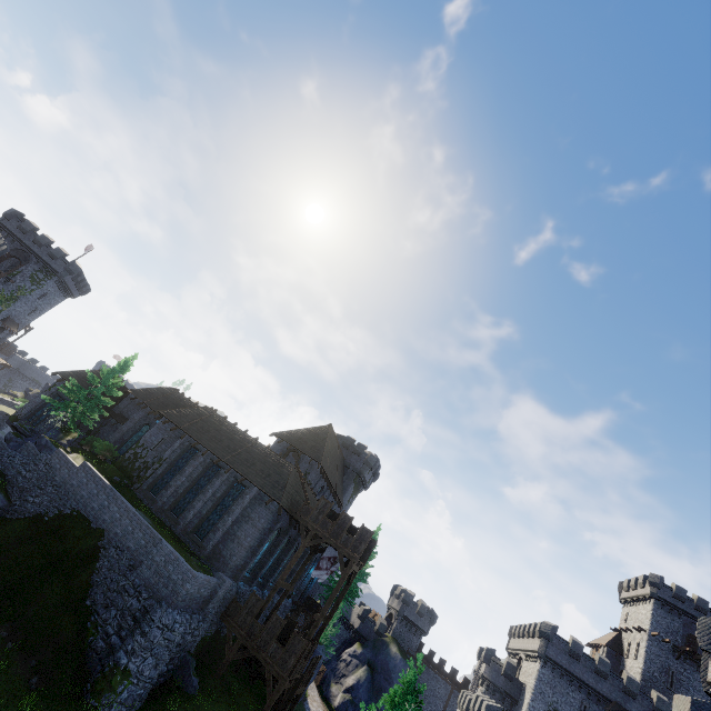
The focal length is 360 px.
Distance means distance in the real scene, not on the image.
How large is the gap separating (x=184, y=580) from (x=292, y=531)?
12660mm

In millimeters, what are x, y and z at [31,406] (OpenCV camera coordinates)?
(-33562, 5239, 36844)

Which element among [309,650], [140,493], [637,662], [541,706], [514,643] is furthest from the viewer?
[514,643]

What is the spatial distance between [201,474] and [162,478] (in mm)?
3531

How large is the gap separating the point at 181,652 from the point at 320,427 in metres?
25.2

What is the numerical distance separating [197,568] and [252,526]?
16.0 feet

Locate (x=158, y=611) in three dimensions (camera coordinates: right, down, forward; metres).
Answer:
(-10.95, 14.21, 19.73)

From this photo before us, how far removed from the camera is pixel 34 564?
21.0 meters

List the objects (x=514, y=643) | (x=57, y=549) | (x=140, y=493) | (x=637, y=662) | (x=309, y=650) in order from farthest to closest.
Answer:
(x=514, y=643)
(x=637, y=662)
(x=140, y=493)
(x=309, y=650)
(x=57, y=549)

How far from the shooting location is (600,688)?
42375 millimetres

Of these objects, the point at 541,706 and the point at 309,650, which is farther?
the point at 541,706

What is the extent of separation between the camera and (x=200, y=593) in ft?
72.2

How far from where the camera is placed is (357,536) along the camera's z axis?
89.1 ft

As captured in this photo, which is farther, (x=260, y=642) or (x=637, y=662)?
(x=637, y=662)

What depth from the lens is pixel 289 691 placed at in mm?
24406

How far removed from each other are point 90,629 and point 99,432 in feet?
75.8

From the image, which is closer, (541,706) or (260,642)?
(260,642)

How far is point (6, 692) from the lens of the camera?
49.5 feet

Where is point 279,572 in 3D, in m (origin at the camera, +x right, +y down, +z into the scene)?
(-7.22, 20.60, 33.72)

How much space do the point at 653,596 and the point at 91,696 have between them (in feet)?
223

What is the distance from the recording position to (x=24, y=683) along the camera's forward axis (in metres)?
15.9

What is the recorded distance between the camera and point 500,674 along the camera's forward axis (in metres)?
48.0

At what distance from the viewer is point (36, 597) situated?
19.6 m
